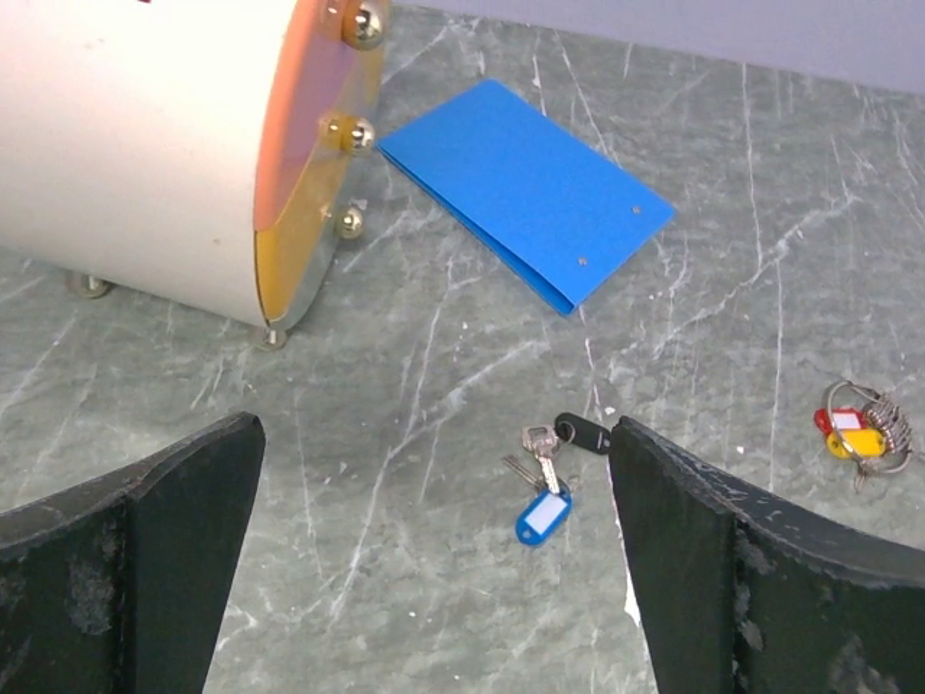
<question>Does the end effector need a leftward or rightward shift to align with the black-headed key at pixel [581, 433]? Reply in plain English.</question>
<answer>For the black-headed key at pixel [581, 433], it's right.</answer>
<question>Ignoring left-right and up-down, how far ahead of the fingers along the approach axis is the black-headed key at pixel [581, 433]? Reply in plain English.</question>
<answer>Around 6.4 inches forward.</answer>
